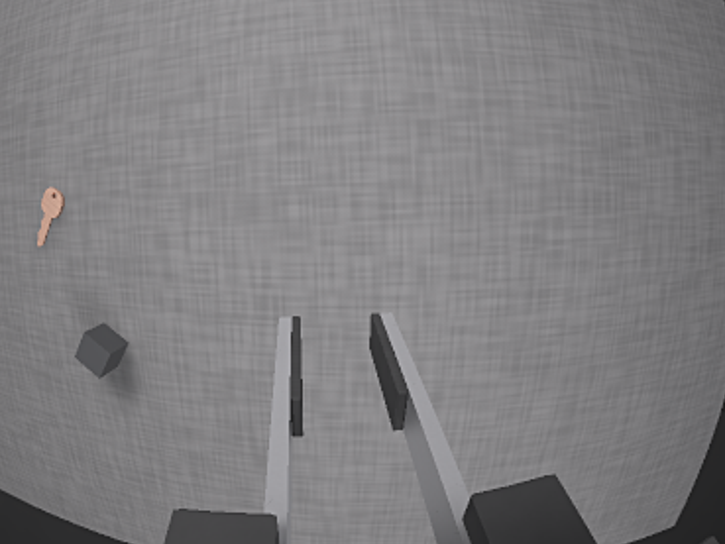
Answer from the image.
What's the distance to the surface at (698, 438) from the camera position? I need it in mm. 240
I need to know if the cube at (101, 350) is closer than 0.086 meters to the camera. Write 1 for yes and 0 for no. 0
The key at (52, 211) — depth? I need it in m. 0.210
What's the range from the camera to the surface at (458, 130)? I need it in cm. 20.3
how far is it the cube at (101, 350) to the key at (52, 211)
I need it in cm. 9.7
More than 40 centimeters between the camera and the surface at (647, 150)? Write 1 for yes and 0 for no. 0
